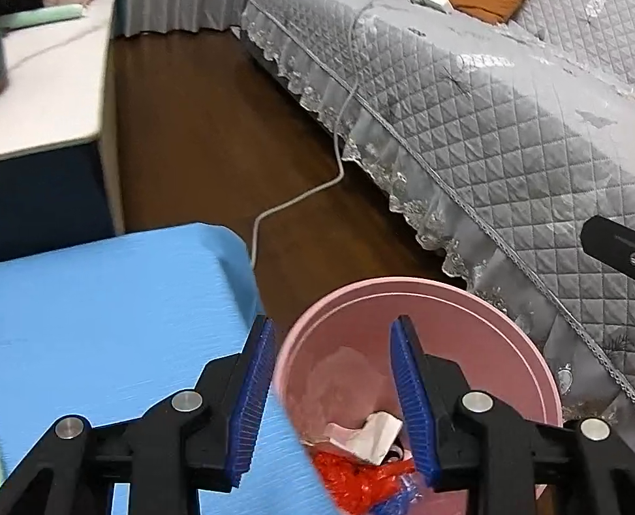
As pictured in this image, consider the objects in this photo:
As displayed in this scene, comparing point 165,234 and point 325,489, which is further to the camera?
point 165,234

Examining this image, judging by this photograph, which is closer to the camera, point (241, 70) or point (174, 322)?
point (174, 322)

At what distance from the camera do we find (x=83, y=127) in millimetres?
255

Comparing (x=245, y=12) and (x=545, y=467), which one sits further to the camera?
(x=245, y=12)

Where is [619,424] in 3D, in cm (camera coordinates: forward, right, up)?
(42.7, 43.5, -25.8)

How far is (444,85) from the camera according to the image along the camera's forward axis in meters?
0.61

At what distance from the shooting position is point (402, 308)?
397mm

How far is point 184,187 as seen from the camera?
0.91 m

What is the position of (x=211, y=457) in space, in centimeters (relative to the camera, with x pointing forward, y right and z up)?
(6.8, -2.0, -3.8)

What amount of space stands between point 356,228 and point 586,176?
20.83 inches

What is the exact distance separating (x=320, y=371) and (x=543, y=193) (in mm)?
386

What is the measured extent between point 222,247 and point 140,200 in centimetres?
58.4

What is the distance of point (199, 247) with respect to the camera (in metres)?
0.33

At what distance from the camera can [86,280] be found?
281 millimetres

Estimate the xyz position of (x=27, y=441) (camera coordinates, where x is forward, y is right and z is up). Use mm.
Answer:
(184, -182, -120)

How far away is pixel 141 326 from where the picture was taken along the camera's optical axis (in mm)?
265

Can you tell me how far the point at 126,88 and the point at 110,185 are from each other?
1187 mm

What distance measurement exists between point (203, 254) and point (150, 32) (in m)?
2.03

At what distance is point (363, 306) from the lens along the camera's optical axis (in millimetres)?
381

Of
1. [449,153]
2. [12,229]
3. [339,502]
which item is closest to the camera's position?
[12,229]

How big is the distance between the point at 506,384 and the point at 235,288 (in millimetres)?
281

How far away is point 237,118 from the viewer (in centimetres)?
118.4

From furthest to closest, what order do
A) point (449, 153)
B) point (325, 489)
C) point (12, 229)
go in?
point (449, 153), point (12, 229), point (325, 489)
